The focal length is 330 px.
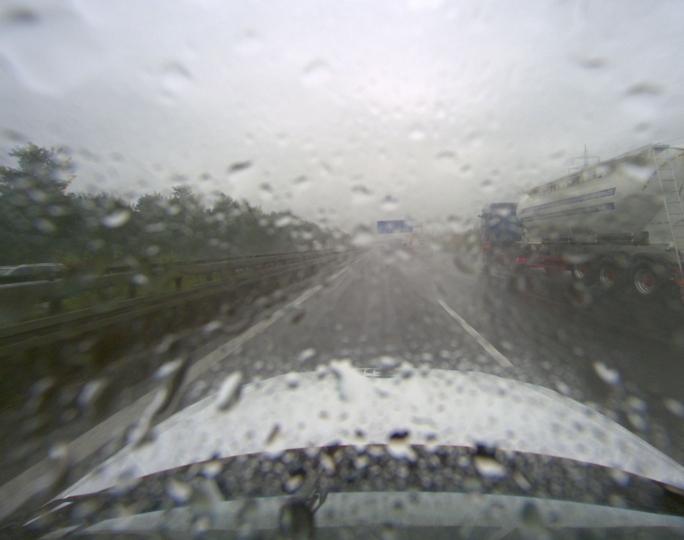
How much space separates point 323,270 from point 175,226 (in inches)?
1507

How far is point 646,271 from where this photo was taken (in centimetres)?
720

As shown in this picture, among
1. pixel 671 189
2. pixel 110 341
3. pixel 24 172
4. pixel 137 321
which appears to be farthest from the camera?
pixel 24 172

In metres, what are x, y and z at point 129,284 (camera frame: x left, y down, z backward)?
(3.49, 0.20, -6.04)

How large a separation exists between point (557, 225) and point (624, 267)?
3.40 meters

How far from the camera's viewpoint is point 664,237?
271 inches

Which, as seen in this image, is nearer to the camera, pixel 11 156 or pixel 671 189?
pixel 671 189

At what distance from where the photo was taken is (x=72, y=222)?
110 ft

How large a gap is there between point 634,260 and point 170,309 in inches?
409

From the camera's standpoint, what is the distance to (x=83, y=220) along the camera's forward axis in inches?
1338

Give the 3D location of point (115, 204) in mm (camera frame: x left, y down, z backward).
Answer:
(24766, -7426, -39409)

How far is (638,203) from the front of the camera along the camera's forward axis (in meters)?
7.36

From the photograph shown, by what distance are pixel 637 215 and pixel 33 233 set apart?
130ft

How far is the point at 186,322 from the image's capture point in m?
7.19

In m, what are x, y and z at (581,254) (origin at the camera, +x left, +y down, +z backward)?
(-8.83, -0.56, -11.38)

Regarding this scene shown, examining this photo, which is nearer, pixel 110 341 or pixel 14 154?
pixel 110 341

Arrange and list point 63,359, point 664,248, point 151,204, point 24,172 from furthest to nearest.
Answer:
1. point 151,204
2. point 24,172
3. point 664,248
4. point 63,359

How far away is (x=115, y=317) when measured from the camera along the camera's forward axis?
5440 millimetres

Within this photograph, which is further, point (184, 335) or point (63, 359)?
point (184, 335)

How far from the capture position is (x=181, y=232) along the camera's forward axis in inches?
2043

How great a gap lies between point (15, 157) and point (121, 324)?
131 ft

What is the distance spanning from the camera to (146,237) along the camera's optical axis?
43.2 meters

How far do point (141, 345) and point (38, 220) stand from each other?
112 ft
